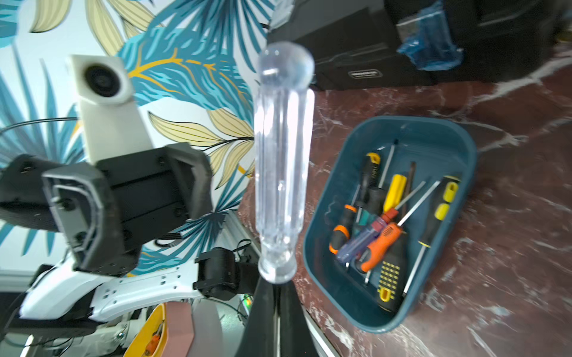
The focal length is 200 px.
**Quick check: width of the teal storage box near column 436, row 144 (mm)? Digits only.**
166

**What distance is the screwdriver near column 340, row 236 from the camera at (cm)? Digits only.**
33.1

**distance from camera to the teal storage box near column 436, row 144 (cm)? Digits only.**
26.6

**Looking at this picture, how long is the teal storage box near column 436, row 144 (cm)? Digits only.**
24.4

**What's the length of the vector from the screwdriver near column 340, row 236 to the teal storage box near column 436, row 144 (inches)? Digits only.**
7.2

